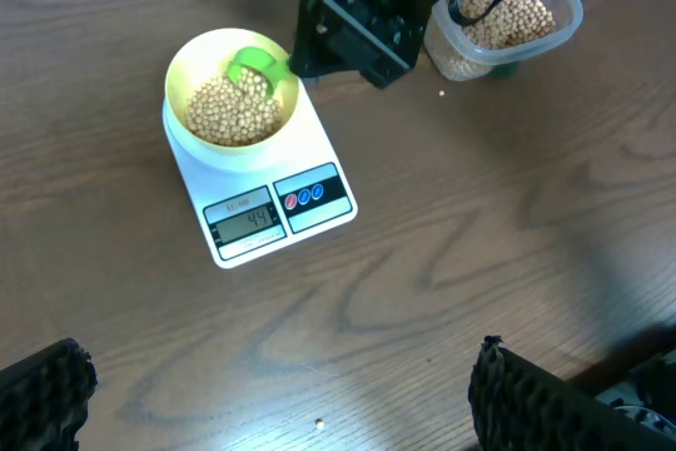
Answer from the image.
Only counting the approach direction, the white scale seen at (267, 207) is forward of the fingertip plane by 294 mm.
The sideways and vertical offset from the gripper's axis to the pale yellow bowl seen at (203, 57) is 78 mm left and 47 mm up.
The remaining forward travel before the fingers are even with the pale yellow bowl is 338 mm.
Relative to the gripper, the white scale is on the left.
